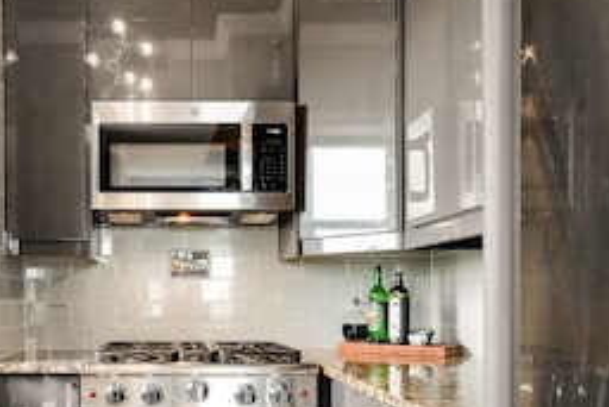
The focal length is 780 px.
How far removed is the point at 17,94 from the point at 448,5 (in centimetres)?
168

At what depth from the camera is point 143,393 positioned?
2.56 metres

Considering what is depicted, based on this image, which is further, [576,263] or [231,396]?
[231,396]

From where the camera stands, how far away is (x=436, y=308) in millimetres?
2967

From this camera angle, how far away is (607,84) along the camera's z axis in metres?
1.13

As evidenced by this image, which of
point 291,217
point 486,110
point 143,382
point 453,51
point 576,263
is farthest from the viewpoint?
point 291,217

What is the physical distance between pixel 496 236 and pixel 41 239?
1933 millimetres

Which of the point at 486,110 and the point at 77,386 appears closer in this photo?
the point at 486,110

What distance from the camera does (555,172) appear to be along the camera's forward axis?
1.27 metres

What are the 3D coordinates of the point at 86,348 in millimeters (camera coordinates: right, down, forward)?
(-946, 631, 3241)

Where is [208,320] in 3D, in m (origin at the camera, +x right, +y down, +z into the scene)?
(-0.43, 0.51, 3.36)

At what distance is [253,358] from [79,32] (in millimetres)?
1431

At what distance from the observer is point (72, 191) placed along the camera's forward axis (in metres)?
2.95

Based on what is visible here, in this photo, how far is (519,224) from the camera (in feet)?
4.70

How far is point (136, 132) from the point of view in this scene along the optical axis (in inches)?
119

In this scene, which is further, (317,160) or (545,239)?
(317,160)

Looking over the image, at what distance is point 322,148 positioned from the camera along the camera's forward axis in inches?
117

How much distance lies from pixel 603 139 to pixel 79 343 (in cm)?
260

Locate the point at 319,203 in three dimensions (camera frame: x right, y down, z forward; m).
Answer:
(0.04, 0.01, 2.94)

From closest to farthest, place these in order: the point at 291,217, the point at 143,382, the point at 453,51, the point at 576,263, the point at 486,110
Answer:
1. the point at 576,263
2. the point at 486,110
3. the point at 453,51
4. the point at 143,382
5. the point at 291,217

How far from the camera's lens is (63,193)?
294 cm

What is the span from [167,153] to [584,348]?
213cm

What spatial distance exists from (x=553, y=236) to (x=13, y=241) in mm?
2232
